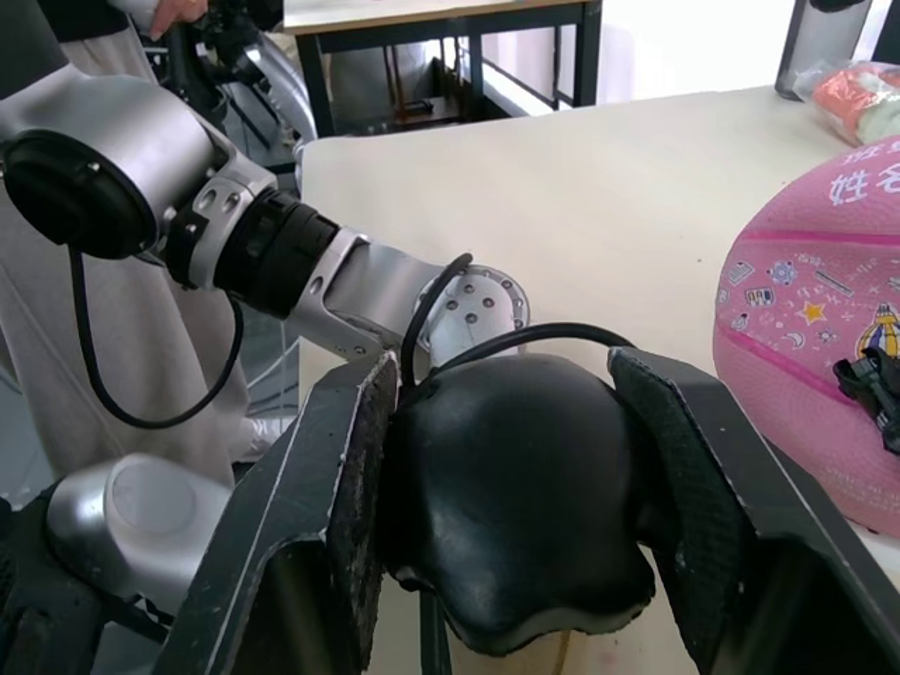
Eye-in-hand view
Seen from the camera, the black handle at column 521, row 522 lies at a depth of 6.8 centimeters.
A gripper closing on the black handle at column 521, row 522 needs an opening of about 3.6 centimeters.
